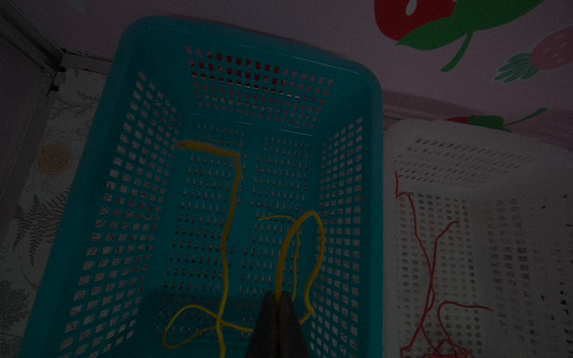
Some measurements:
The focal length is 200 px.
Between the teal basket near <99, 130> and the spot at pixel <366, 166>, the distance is 24 centimeters.
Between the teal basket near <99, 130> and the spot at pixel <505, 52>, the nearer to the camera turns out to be the teal basket near <99, 130>.
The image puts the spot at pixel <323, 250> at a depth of 22 centimeters.
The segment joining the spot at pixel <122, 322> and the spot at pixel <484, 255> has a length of 48 centimeters.
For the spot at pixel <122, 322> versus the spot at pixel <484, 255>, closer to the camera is the spot at pixel <122, 322>.
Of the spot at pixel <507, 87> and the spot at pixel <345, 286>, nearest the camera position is the spot at pixel <345, 286>.
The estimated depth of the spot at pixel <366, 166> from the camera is 20 centimeters.
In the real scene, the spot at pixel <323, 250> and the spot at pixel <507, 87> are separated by 34 centimeters, point to point.
